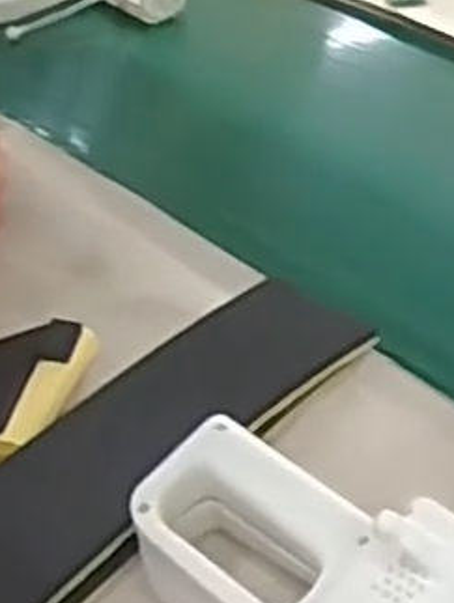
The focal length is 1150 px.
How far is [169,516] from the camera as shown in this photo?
62.0 centimetres

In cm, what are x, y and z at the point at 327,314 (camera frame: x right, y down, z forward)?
(7.2, 0.9, 82.4)

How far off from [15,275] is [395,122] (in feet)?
1.647

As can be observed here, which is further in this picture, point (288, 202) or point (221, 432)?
point (288, 202)

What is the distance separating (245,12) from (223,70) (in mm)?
81

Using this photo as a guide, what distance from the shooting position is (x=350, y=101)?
4.165ft

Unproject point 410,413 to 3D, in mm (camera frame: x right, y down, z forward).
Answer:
(116, 71, 726)

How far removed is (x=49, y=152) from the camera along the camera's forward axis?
3.051 ft

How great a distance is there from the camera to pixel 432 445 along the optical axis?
2.328 feet

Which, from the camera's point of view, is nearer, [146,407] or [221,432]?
[221,432]

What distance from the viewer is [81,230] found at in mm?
905

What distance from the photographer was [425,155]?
44.50 inches

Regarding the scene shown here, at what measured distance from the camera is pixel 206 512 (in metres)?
0.633

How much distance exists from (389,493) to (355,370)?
97mm

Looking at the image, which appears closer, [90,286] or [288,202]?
[90,286]

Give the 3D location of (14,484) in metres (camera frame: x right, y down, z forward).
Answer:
(-0.123, 0.106, 0.698)

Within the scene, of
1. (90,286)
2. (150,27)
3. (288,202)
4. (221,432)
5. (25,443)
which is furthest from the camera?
(150,27)

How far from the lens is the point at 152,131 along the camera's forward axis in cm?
139.5

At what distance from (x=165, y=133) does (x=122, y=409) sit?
2.307 feet

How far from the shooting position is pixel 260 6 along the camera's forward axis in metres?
1.388

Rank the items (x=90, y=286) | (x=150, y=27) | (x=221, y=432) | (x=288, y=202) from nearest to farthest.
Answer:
(x=221, y=432), (x=90, y=286), (x=288, y=202), (x=150, y=27)

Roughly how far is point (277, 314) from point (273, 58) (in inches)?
24.31

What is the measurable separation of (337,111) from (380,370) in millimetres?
578
